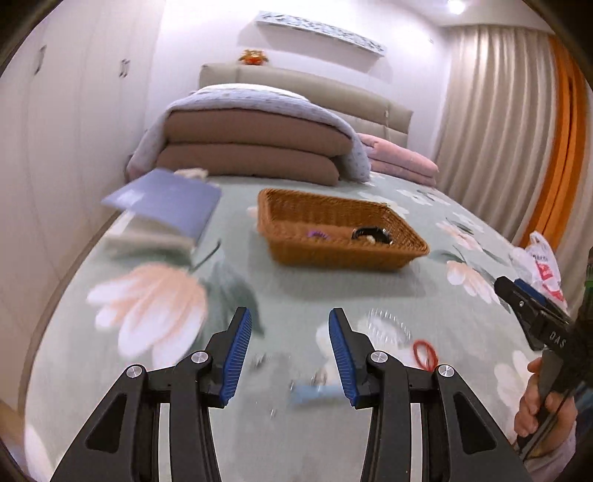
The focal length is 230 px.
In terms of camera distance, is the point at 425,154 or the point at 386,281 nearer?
the point at 386,281

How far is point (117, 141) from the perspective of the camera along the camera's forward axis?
1132 millimetres

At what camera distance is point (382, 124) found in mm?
1747

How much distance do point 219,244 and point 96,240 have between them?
134.3 cm

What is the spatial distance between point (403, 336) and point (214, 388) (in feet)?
0.898

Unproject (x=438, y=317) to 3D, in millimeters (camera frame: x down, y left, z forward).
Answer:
(102, -236, 304)

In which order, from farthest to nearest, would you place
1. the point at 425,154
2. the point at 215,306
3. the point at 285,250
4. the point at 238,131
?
the point at 425,154 → the point at 238,131 → the point at 285,250 → the point at 215,306

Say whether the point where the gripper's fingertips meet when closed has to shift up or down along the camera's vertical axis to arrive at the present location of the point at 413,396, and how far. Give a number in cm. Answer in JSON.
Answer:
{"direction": "down", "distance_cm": 1.7}

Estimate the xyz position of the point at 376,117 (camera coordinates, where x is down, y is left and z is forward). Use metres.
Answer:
(-1.232, -0.766, 1.704)

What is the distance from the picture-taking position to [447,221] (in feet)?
2.589

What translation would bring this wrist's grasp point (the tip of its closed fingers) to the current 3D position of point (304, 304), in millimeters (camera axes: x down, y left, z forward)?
(31, -17, 159)

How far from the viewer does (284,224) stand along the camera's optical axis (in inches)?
17.38

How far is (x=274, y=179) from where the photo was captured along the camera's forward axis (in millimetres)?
740

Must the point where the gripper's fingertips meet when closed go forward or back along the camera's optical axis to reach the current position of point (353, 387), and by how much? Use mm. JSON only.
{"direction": "back", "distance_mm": 63}

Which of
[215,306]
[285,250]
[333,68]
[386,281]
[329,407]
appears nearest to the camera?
[329,407]

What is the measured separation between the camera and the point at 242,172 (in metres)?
0.695

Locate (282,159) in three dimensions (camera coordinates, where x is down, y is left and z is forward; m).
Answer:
(-0.307, 0.031, 0.704)

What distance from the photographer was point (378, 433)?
4.3 cm

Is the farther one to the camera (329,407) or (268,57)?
(268,57)

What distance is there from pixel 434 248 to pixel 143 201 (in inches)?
25.98

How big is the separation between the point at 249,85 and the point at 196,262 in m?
1.302

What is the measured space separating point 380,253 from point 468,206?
2.055 metres

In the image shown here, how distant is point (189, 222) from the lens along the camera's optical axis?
0.359 meters

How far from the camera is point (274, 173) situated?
0.725 m

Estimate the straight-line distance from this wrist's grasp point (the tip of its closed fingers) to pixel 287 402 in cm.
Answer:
11.2

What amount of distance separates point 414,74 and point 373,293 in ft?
8.527

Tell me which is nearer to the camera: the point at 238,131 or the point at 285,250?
the point at 285,250
